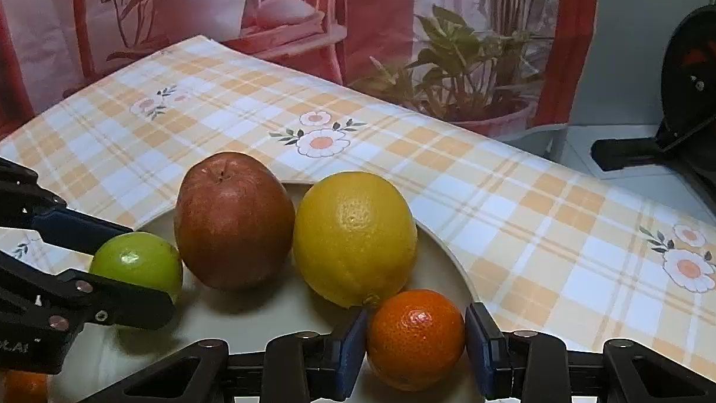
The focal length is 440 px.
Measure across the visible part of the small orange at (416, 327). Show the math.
Physical span: about 3.4 cm
Opposite edges: (416, 289), (416, 391)
Span in pixels = 391 - 289 = 102 px
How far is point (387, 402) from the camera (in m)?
0.167
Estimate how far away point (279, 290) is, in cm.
20.7
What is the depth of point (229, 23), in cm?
55.8
